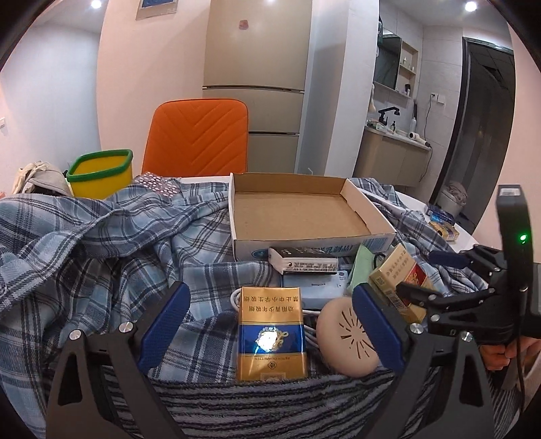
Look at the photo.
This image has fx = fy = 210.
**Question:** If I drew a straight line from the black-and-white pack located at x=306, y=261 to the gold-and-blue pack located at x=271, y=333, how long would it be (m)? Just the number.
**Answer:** 0.079

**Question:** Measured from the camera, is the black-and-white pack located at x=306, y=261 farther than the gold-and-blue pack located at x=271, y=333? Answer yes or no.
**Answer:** yes

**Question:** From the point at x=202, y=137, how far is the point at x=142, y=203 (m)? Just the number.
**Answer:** 0.386

